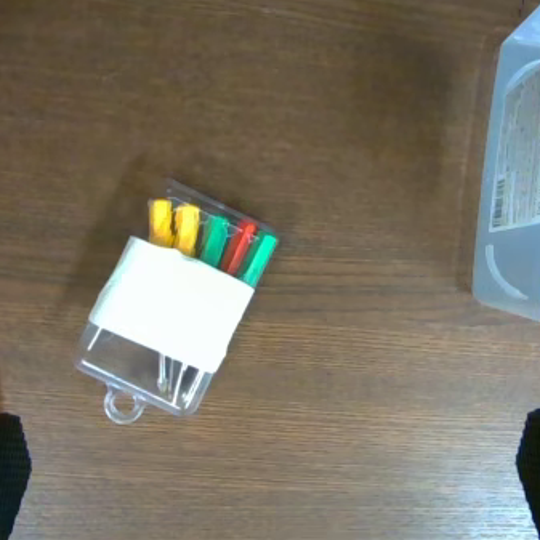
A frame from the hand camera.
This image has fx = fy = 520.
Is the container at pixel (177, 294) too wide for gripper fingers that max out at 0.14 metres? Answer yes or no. no
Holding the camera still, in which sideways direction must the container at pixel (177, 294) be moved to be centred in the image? right
